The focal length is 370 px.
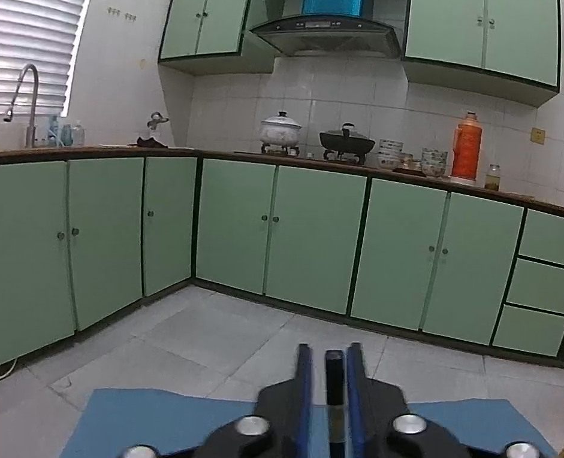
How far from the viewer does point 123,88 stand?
76.83 inches

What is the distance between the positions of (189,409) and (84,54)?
196.5 centimetres

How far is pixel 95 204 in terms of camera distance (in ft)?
4.420

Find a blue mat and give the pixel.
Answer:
(138,415)

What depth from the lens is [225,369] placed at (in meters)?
1.319

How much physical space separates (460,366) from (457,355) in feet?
0.286

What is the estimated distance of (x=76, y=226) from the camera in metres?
1.267

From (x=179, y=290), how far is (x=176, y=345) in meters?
0.616

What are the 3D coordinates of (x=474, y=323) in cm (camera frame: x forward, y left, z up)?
(149.8, -89.0, -43.3)

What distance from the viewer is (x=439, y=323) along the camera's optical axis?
1.572 m

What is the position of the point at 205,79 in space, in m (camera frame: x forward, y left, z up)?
(2.507, 0.581, 1.092)

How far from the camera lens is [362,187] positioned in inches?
64.38

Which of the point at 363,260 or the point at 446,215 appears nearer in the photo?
the point at 446,215

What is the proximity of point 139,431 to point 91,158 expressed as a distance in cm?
122.4

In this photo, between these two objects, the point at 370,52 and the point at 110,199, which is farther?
the point at 370,52

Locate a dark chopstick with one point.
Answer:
[333, 391]

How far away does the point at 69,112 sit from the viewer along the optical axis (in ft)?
5.408

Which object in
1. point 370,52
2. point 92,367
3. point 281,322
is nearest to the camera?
point 92,367

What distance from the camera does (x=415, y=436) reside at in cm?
6.3
